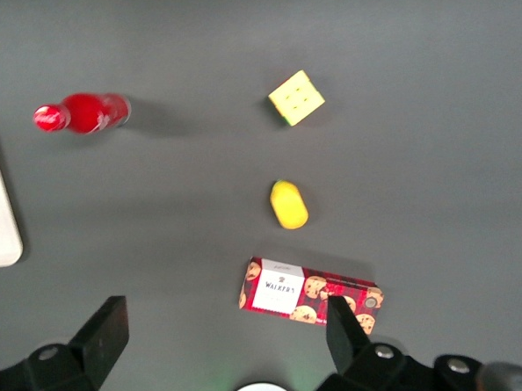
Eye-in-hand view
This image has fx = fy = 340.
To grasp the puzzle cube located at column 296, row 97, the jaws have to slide right.
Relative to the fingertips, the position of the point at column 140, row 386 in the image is lower.
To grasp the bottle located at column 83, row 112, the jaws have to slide left.
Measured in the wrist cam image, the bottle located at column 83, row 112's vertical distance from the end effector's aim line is 10.9 centimetres up.
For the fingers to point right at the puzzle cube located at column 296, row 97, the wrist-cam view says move up.
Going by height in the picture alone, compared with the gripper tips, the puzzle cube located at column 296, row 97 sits higher.
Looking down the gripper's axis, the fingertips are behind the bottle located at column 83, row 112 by 27.2 centimetres.
